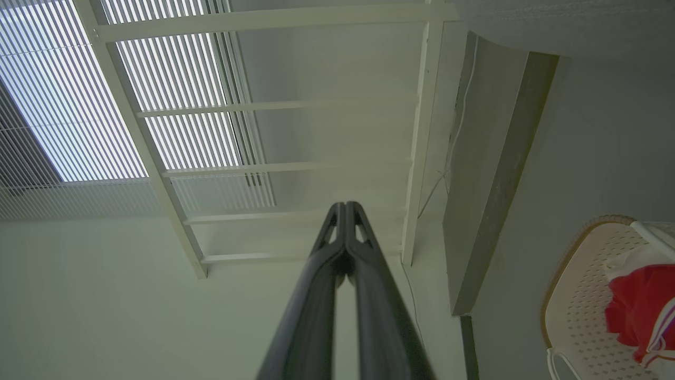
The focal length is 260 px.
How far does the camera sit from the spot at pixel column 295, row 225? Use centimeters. roughly 109.9 cm
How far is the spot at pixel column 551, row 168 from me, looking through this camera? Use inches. roughly 23.1 in
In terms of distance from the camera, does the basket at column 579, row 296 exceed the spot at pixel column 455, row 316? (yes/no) no
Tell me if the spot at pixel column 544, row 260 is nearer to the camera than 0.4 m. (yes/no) no
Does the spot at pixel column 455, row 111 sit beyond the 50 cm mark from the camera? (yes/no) yes
